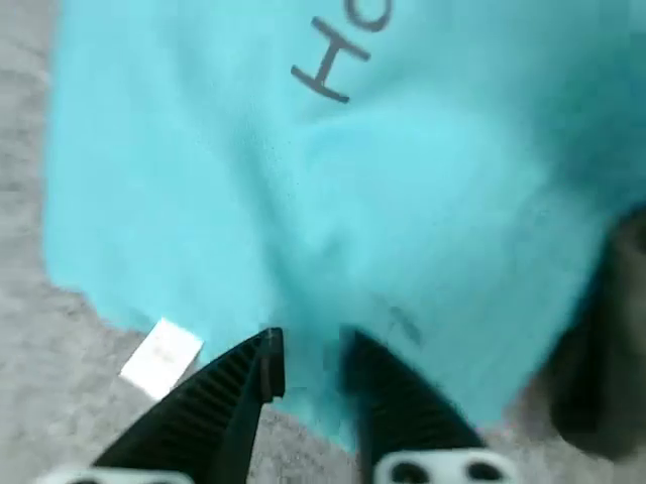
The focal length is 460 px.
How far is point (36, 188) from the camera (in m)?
0.136
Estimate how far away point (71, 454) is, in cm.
16.1
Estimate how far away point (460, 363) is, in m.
0.123
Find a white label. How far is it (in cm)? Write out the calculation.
Position in the image: (163, 355)
Edge pixels: (141, 344), (182, 375)
Size in pixels = √((182 − 141)² + (375 − 344)²) = 51 px
Physical size ≈ 1.7 cm
Distance = focal length × physical size ÷ size in pixels = 460 × 1.7 ÷ 51 = 15.3 cm
